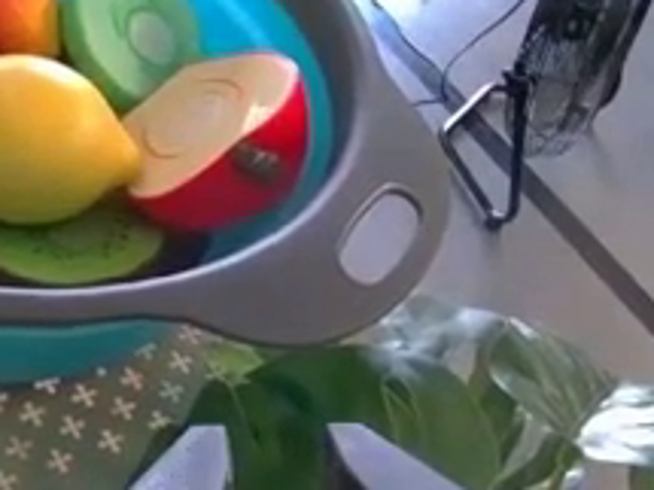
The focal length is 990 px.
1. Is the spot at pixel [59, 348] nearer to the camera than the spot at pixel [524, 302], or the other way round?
the spot at pixel [59, 348]
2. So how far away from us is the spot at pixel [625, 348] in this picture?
Depth: 186.4 centimeters.
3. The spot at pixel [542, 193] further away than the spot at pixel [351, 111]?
Yes
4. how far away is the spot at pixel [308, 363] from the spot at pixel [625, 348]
Around 172.3 centimeters.
